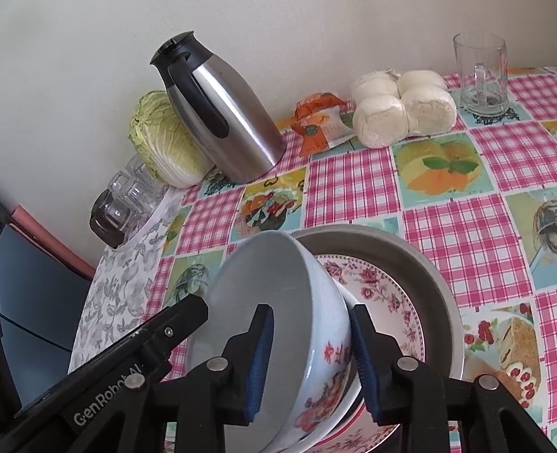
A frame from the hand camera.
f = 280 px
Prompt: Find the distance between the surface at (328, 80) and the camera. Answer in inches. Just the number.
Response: 20

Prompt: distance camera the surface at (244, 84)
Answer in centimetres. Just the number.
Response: 40

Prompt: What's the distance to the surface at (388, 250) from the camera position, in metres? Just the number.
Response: 0.22

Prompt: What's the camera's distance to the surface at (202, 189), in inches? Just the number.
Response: 22

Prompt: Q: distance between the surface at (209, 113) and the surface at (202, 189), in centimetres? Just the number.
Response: 24

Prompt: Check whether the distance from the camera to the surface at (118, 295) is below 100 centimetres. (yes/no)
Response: Yes.

